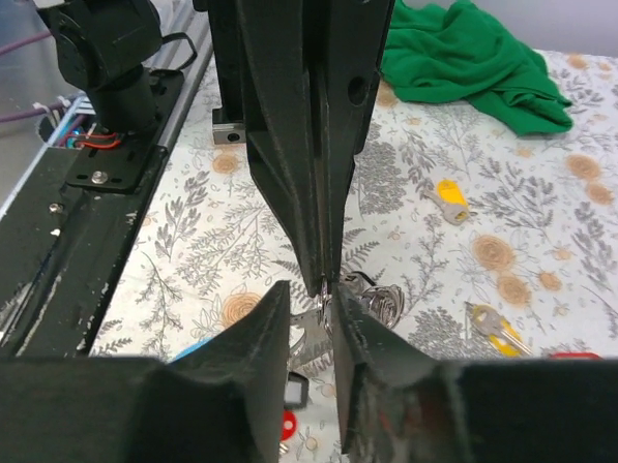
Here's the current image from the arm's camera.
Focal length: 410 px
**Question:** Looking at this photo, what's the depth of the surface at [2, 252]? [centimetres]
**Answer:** 35 cm, roughly.

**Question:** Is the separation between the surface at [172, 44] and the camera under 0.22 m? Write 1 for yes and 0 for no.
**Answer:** 0

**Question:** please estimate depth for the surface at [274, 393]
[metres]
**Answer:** Around 0.11 m.

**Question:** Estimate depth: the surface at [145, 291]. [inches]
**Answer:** Depth: 14 in.

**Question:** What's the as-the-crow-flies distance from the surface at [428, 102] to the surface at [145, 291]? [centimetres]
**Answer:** About 40 cm.

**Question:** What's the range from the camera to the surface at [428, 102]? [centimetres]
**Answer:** Around 51 cm.

